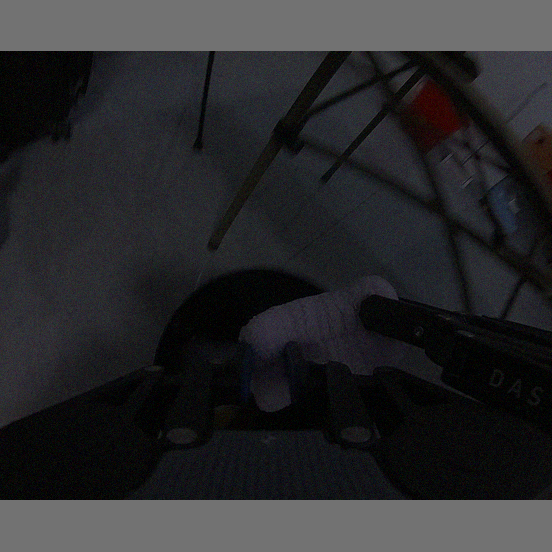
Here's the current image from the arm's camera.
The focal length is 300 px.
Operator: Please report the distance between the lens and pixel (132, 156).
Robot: 58.5 cm
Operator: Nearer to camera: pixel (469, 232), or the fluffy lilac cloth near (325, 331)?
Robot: the fluffy lilac cloth near (325, 331)
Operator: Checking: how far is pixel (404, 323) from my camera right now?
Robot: 12.8 cm
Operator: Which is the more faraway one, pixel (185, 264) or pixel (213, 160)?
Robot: pixel (213, 160)
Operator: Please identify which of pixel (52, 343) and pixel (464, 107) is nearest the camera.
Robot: pixel (464, 107)
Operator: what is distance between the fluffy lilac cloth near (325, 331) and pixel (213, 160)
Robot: 63.6 cm
